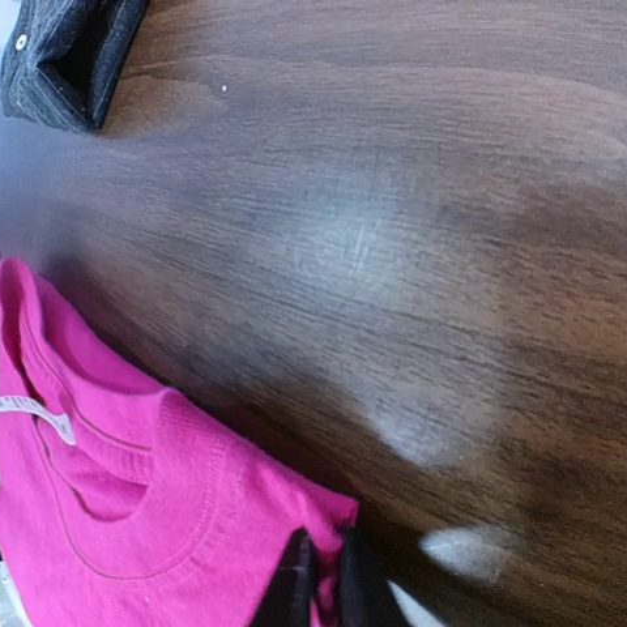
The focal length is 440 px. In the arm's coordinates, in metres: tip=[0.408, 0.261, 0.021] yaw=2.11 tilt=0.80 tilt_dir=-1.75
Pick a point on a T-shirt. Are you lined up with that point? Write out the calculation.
T-shirt: at (161, 521)
Going straight down, the gripper lands at: (327, 548)
Gap right in the image ≈ -0.052 m
Gap up in the image ≈ -0.006 m (as if seen from straight overhead; perspective puts the point's pixel above the landing spot)
Image right, in the arm's axes = (cos(yaw), sin(yaw)) = (cos(2.11), sin(2.11)) = (-0.513, 0.858)
Image up, in the arm's axes = (-sin(yaw), cos(yaw)) = (-0.858, -0.513)
Move = gap right * image right + gap up * image up = -0.052 * (-0.513, 0.858) + (-0.006) * (-0.858, -0.513) = (0.032, -0.042) m
New position = tip + move = (0.408, 0.261) + (0.032, -0.042) = (0.440, 0.219) m
Distance to move = sqrt(0.032^2 + (-0.042)^2) = 0.053 m
Lined up (within 0.02 m)? 0.053 >= 0.02, so no
